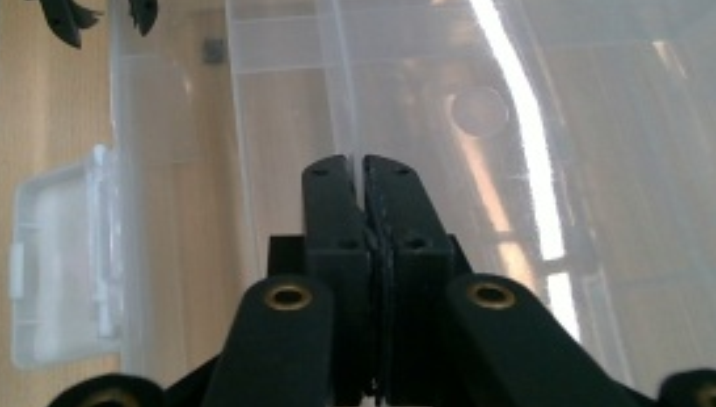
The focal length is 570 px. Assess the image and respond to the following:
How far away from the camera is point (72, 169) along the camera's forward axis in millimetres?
198

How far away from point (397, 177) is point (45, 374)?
217 mm

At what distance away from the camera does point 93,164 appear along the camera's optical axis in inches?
6.96

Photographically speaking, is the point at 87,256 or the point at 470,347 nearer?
the point at 470,347

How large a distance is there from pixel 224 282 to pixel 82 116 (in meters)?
0.11

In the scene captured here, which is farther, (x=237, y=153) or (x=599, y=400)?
(x=237, y=153)

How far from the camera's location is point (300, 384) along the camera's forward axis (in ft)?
0.19

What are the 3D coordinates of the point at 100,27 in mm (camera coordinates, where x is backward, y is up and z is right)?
(-297, 97, -142)

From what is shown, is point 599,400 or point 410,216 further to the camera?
point 410,216

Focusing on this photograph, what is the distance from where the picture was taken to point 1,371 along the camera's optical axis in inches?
9.49

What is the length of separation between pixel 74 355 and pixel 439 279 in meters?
0.15

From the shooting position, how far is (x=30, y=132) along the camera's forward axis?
273 millimetres

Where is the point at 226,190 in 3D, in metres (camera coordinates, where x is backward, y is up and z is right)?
(-0.283, 0.007, -0.066)

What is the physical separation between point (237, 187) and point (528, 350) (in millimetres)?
235

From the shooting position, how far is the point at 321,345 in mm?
64

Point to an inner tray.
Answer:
(350, 111)

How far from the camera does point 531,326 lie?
0.07m

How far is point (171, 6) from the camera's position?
308 mm
